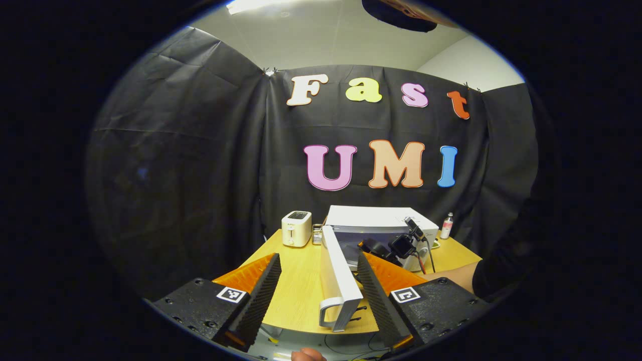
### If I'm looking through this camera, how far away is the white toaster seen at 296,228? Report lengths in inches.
27.7

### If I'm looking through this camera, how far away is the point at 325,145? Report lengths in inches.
36.1

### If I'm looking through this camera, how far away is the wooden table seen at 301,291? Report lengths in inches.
16.1

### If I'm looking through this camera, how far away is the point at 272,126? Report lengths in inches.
37.6

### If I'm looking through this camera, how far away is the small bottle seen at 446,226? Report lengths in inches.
26.9

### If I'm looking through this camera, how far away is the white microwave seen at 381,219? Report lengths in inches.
20.4

